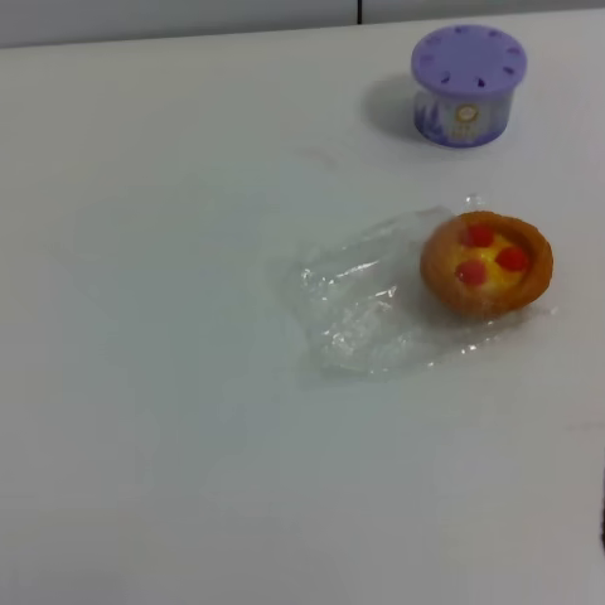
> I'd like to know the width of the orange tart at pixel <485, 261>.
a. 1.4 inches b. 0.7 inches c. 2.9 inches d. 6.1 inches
c
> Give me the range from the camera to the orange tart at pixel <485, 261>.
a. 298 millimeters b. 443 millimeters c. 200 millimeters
b
